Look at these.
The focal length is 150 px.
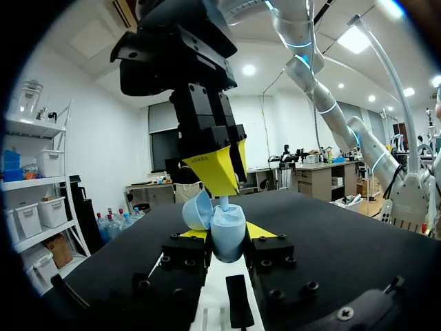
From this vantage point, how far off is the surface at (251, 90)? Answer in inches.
Approx. 109.2 in.

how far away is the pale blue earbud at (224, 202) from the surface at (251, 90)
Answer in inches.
Approx. 126.1 in.

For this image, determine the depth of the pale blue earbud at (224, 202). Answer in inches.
Approx. 4.3 in.

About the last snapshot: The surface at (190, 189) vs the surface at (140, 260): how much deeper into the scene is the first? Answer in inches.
Approx. 63.2 in.

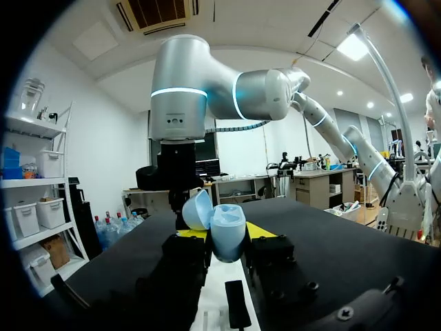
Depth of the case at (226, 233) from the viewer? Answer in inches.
Approx. 3.6 in.

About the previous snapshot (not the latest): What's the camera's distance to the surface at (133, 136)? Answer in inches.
Approx. 103.6 in.

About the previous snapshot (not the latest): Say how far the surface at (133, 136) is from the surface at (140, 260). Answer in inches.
Approx. 125.0 in.

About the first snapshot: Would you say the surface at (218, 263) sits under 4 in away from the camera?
No.

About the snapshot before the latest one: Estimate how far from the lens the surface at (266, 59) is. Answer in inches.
Approx. 67.2 in.

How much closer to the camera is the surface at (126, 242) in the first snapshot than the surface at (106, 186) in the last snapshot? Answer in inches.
56.0 in.

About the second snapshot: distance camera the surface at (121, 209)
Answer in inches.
Approx. 77.4 in.

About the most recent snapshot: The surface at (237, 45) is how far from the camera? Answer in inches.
Approx. 54.4 in.

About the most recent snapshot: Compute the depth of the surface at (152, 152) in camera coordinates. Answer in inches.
Approx. 116.5 in.

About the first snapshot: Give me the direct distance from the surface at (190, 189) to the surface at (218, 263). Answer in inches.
Approx. 65.9 in.

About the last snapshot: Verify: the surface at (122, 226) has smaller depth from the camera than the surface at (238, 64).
Yes.

